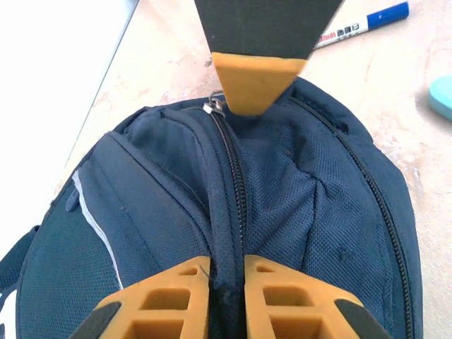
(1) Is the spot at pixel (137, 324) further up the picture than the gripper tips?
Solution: No.
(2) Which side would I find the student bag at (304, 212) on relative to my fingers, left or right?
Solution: Right, that's it.
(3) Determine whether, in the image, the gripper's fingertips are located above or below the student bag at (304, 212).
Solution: The gripper's fingertips appear below the student bag at (304, 212) in the image.
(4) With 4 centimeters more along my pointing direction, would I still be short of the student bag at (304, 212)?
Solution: no
